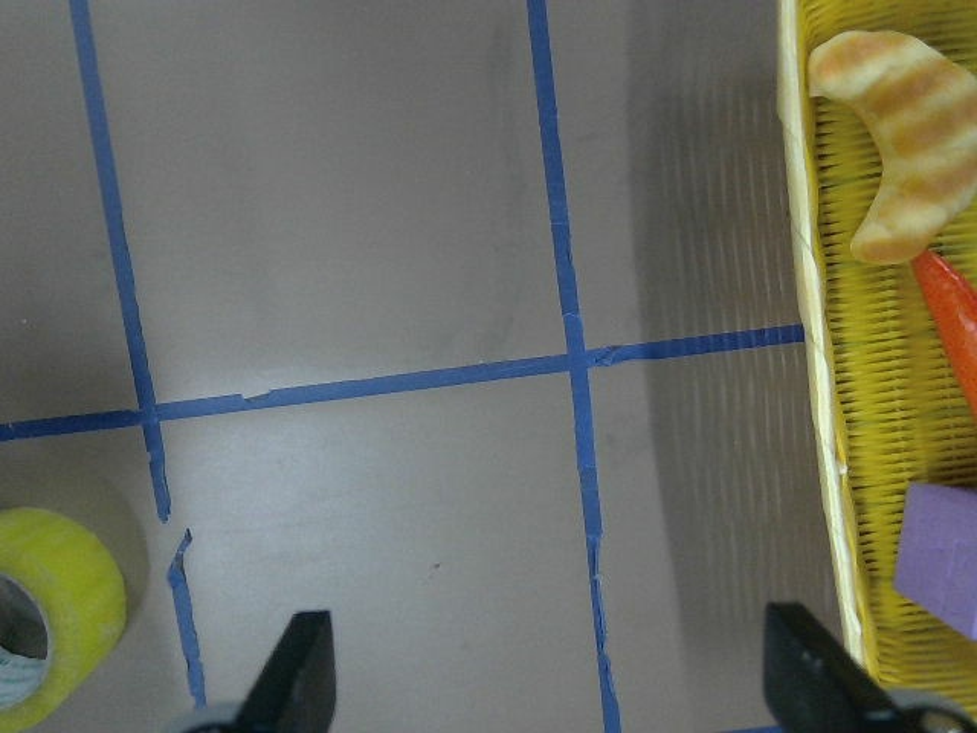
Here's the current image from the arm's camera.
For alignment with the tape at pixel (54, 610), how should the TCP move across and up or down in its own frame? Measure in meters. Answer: To line the gripper up with the tape at pixel (54, 610) in its own frame, it should move 0.238 m left and 0.086 m down.
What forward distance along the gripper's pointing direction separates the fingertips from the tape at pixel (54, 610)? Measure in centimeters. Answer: Along the gripper's pointing direction, the tape at pixel (54, 610) lies ahead of the fingertips by 19.0 cm.
